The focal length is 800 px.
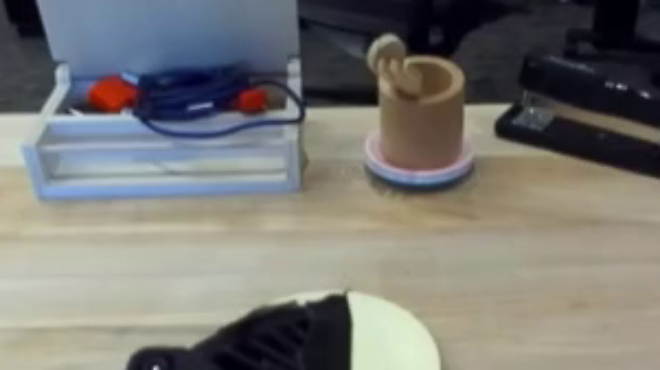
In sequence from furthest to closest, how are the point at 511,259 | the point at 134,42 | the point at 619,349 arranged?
the point at 134,42 > the point at 511,259 > the point at 619,349

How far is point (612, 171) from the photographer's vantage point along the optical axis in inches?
22.44

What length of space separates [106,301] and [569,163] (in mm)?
337

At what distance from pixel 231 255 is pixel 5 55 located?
296.0cm

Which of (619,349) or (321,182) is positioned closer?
(619,349)

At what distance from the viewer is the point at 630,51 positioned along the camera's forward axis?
9.389 feet

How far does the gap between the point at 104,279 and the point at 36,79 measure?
267.2 centimetres

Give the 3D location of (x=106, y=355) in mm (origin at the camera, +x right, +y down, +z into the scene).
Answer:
(-119, 92, 424)

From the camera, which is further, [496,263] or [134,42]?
[134,42]

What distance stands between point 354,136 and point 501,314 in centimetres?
22.7

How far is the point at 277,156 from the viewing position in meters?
0.574

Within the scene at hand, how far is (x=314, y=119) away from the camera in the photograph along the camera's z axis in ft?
2.136

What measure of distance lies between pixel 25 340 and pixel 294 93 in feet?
0.852

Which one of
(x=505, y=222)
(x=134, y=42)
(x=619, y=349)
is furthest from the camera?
(x=134, y=42)

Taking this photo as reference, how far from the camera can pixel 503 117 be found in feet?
2.028

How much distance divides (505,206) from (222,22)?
24.5cm

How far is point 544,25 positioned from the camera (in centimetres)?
321.0

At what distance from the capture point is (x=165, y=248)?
50.6 cm

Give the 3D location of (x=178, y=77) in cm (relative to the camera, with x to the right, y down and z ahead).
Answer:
(-11.3, -8.0, 61.2)

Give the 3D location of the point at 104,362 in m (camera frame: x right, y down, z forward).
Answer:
(-0.119, 0.094, 0.419)

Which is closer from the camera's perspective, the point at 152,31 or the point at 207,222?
the point at 207,222

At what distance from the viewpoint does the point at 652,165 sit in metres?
0.560

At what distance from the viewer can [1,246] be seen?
514 millimetres
